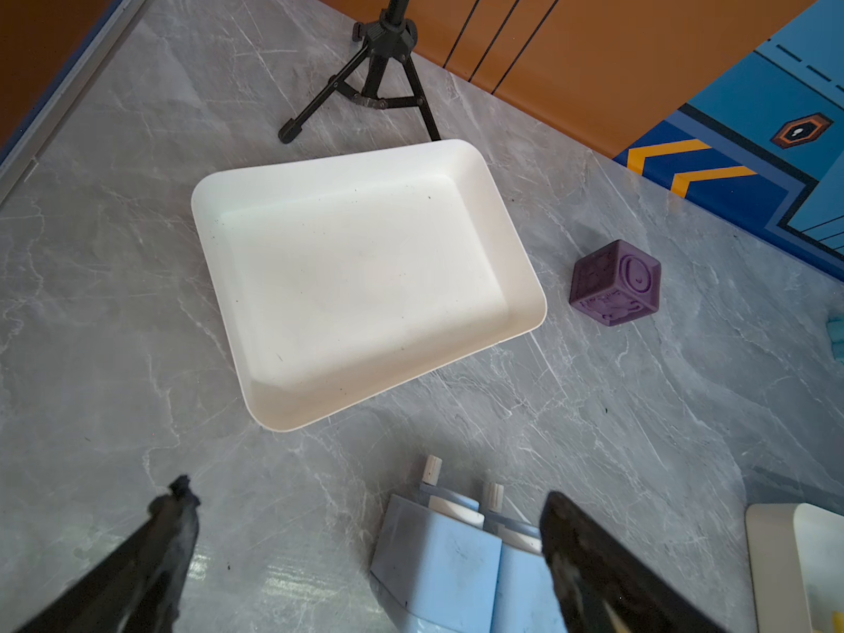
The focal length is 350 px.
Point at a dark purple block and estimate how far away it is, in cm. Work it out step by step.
Pixel: (617, 278)
Edge pixels: (613, 325), (617, 240)
Size in pixels = √((617 − 613)² + (325 − 240)²) = 85 px
Real size ≈ 8.4 cm
Distance = focal length × real size / size in pixels = 350 × 8.4 / 85 = 34.6 cm
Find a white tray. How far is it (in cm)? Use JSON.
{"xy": [371, 267], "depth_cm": 32.9}
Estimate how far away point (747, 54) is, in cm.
38.0
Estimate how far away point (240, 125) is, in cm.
33.4
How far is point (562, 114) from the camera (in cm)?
48.3
